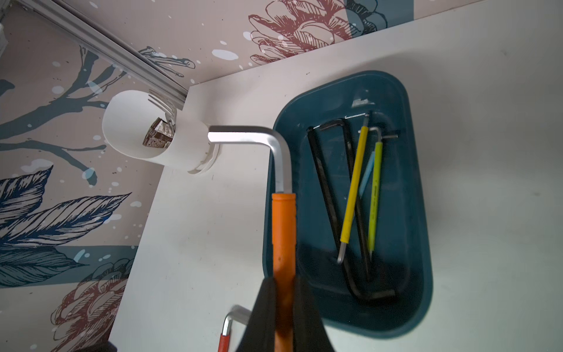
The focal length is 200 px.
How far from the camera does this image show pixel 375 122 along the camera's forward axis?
0.875ft

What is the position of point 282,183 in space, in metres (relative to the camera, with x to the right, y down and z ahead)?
(0.001, 0.004, 0.097)

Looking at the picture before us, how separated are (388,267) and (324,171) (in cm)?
13.2

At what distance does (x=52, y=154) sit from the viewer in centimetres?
43.3

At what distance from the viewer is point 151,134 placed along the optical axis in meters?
0.375

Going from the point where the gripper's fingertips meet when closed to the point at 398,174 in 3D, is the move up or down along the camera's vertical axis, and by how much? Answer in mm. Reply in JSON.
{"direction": "up", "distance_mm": 50}

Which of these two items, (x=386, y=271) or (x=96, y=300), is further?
(x=96, y=300)

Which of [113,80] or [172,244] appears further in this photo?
[113,80]

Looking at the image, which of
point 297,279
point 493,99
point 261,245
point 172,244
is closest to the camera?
point 297,279

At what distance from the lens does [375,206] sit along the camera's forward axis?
0.235 m

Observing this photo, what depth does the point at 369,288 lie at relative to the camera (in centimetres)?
22.0

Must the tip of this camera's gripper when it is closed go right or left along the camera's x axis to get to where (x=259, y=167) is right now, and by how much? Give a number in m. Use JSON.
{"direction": "left", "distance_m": 0.039}

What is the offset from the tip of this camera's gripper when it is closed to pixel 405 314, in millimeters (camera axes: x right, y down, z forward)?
(105, 60, 72)

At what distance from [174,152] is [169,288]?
0.856ft

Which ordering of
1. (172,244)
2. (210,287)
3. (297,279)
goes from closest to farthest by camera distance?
(297,279) → (210,287) → (172,244)

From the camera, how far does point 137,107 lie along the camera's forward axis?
1.236 feet

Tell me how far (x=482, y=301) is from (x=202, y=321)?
375mm

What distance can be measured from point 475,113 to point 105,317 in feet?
2.878

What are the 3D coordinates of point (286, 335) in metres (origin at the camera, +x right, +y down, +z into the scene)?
(0.002, 0.060, 0.079)

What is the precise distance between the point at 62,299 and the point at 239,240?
49.9 cm

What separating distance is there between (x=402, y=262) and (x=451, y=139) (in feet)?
0.453

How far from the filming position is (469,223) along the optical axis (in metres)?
0.193

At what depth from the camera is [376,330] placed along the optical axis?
15.9 centimetres

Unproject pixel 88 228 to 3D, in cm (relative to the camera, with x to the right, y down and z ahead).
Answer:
(-48.1, 12.4, 49.2)

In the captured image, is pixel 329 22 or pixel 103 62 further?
pixel 103 62

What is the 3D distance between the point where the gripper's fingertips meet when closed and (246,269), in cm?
24.7

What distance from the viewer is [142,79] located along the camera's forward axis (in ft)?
1.765
